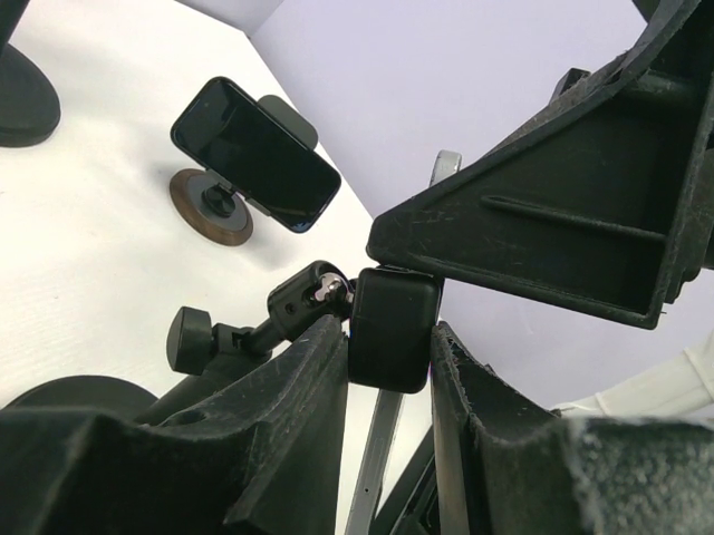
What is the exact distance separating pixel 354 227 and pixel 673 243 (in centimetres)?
64.6

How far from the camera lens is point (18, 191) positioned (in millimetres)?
360

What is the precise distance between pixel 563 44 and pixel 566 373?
52.0cm

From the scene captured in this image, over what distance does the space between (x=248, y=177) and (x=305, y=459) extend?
39.5 centimetres

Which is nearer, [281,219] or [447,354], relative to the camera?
[447,354]

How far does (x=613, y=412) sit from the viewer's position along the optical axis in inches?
17.32

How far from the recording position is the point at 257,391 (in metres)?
0.09

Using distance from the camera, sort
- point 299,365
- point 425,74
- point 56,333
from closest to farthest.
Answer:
point 299,365 → point 56,333 → point 425,74

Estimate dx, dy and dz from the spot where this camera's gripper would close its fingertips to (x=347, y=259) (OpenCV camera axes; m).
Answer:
(-0.021, -0.030, 0.528)

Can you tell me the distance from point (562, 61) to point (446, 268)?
70.1 centimetres

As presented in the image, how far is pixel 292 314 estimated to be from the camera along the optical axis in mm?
197

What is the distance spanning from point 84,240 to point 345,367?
0.32 m

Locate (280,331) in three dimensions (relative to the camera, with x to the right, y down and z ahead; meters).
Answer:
(-0.030, 0.026, 0.199)

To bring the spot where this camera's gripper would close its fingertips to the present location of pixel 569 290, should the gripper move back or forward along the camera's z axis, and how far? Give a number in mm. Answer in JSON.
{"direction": "back", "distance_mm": 19}

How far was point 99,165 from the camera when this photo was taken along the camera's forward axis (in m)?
0.43

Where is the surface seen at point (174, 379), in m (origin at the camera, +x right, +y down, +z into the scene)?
(-0.130, 0.081, 0.361)

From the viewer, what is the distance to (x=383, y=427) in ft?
0.51

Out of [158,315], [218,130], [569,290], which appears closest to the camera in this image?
[569,290]

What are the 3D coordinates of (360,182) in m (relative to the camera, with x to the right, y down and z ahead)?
(0.009, -0.152, 0.872)

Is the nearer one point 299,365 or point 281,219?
point 299,365

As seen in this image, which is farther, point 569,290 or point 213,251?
point 213,251

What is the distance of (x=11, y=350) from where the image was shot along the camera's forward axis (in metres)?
0.29

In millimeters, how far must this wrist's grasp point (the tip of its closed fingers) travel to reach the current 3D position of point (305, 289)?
57

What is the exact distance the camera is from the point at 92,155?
431 millimetres

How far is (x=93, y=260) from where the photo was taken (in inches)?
14.59

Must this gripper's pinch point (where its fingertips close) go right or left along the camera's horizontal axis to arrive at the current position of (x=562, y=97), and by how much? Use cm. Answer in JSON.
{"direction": "right", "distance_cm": 5.1}
